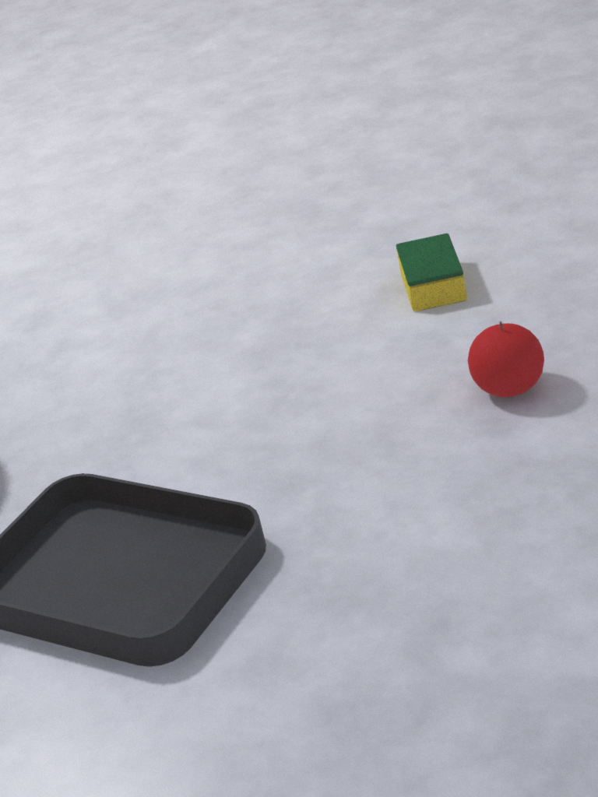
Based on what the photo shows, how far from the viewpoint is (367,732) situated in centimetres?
126.5

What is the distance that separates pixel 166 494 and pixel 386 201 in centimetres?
64.1

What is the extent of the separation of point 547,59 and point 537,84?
8.5 cm

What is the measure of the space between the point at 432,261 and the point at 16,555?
0.575m

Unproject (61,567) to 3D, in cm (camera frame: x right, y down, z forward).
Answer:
(-22.3, 15.9, 151.3)

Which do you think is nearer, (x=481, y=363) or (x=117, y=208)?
(x=481, y=363)

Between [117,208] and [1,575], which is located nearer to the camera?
[1,575]

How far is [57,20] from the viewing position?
286.3 cm

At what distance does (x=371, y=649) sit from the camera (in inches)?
52.90

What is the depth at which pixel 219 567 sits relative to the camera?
4.818ft

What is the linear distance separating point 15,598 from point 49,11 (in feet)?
5.551

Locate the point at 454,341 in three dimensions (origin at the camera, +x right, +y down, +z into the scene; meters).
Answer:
(0.166, -0.061, 1.721)

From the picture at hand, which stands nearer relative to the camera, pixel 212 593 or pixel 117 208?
pixel 212 593

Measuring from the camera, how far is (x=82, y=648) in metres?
1.410

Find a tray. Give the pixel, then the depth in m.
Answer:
(124,567), 1.496 m

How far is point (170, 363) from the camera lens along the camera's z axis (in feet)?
5.890

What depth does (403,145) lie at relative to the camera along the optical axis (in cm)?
215.5

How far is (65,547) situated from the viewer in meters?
1.539
